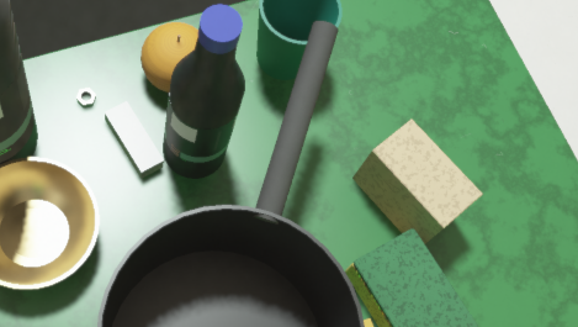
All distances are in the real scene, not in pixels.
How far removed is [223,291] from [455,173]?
9.00 inches

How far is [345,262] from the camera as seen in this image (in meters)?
0.784

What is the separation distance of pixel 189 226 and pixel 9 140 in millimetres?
168

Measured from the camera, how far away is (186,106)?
2.152ft

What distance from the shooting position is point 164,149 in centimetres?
77.3

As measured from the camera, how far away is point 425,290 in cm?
75.0

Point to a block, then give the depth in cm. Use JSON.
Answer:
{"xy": [133, 140], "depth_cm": 76.9}

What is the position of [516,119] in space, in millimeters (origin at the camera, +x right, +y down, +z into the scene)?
(228, -45, 874)

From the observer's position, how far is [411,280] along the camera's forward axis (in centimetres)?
75.1

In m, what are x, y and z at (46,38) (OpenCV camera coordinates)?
(-0.393, -0.202, 1.340)

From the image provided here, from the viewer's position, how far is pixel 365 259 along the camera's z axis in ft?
2.461

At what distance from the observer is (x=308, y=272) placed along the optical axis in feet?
2.343

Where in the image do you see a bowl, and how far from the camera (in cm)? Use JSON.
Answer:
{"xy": [28, 222], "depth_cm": 73.7}

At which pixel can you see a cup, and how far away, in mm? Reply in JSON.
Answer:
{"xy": [292, 20], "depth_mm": 836}

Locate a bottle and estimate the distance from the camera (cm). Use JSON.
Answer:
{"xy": [205, 96], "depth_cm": 64.3}

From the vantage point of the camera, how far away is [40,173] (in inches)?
28.93

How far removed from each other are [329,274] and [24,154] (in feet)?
0.952
